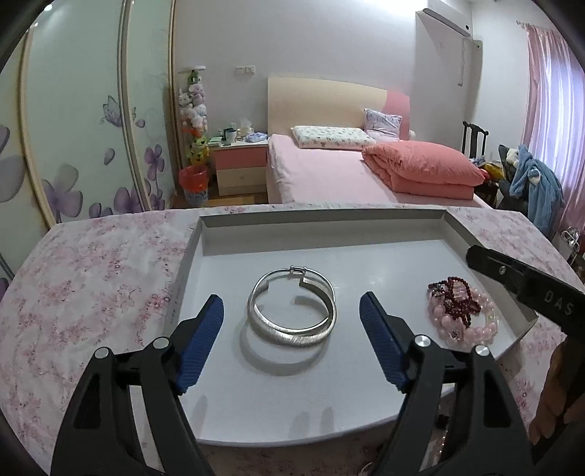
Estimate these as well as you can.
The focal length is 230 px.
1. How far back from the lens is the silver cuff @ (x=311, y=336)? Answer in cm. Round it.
about 16 centimeters
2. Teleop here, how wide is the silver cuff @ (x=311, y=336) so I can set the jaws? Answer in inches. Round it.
about 3 inches
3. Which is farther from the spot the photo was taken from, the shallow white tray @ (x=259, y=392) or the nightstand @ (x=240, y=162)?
the nightstand
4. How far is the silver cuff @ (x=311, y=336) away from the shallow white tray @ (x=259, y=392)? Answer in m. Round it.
about 0.06 meters
